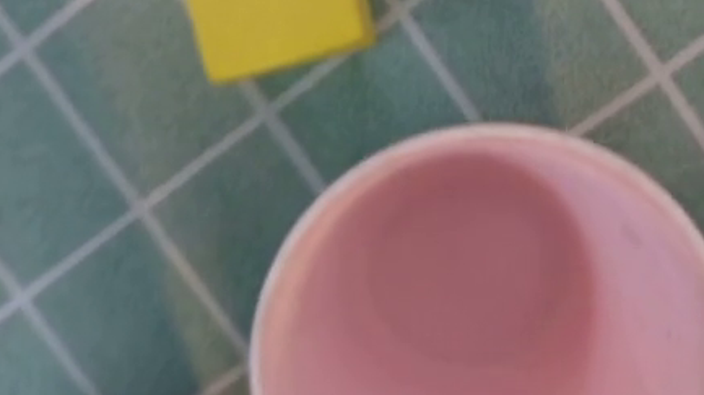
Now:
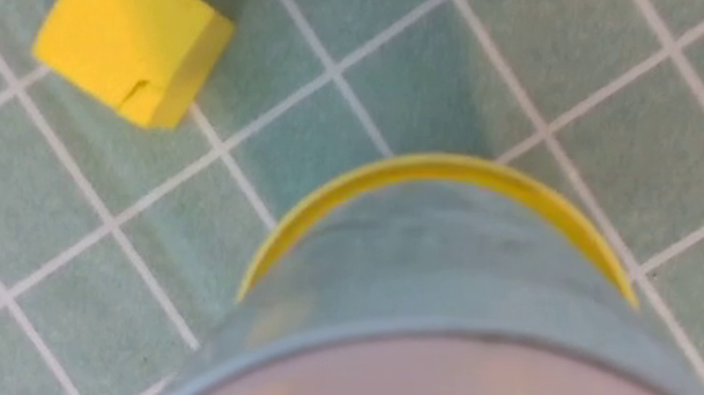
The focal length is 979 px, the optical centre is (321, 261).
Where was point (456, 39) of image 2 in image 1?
[150, 263]
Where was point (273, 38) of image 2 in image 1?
out of view
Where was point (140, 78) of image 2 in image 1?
out of view
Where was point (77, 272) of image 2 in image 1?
out of view
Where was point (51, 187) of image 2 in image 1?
out of view
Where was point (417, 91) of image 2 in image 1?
[113, 318]
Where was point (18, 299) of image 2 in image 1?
out of view
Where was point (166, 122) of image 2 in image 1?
out of view
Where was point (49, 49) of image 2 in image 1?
out of view
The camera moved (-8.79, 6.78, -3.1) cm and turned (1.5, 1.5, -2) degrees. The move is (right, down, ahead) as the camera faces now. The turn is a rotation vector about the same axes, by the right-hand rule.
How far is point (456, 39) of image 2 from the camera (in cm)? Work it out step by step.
Same point in image 1: (150, 263)
Lens distortion: small
Without the rotation = (150, 263) rotated by (-1.5, -1.5, 2) degrees = (123, 282)
Shift in x = 123 - 456 = -333 px
Pixels from centre = 123 - 321 = -198 px
Depth = (focal length * move right - pixels from centre * move ahead) / shift = (979 * (-8.79) - (-198) * (-3.1)) / (-333) = (-8605.41 - 613.8) / (-333) = -9219.21 / (-333) = 27.7 cm
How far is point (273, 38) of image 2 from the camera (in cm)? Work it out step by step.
Same point in image 1: out of view, so can't triangulate
Depth by eye ≈ 28.3 cm
